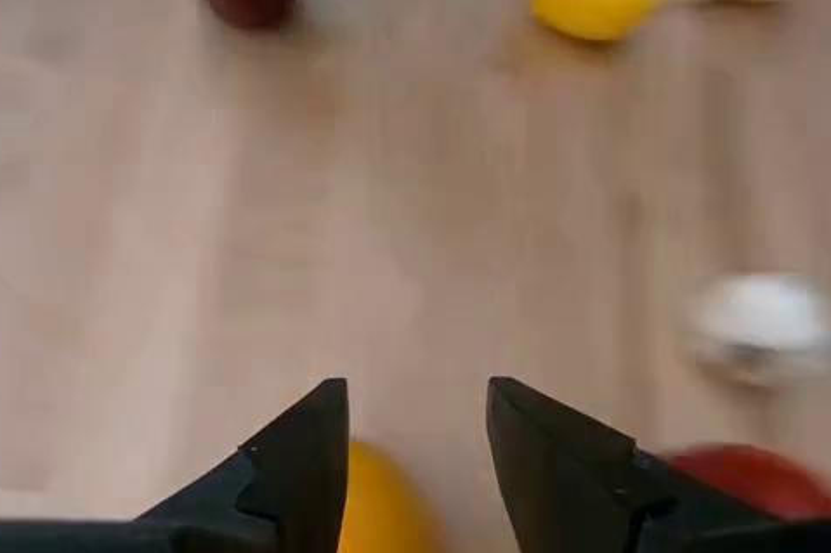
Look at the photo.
The gripper's remaining advance to be level with the orange-yellow citrus @ [380, 539] is 38 mm.
Relative to the jaws, the side-to-side position of the orange-yellow citrus @ [380, 539] is 6 mm to the left.
